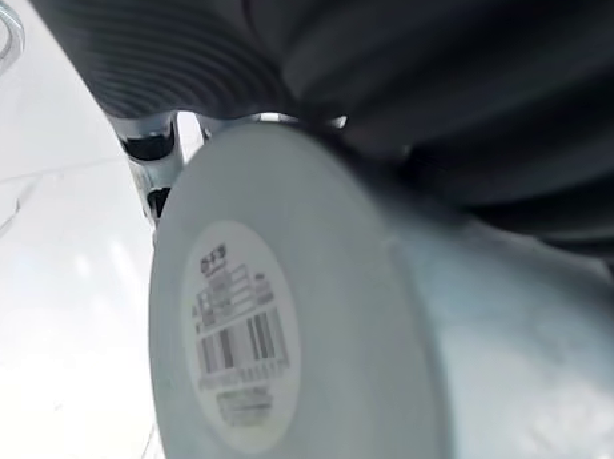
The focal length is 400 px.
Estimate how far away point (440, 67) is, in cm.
5.3
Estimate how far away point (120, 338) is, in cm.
72.3
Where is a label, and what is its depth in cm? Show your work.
Location: (240, 318)
Endpoints: (230, 222), (251, 452)
Size in pixels = sqrt((251 - 230)^2 + (452 - 222)^2) = 231 px
Physical size: about 4.6 cm
Depth = focal length * physical size / size in pixels = 400 * 4.6 / 231 = 8.0 cm
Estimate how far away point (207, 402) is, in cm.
9.0
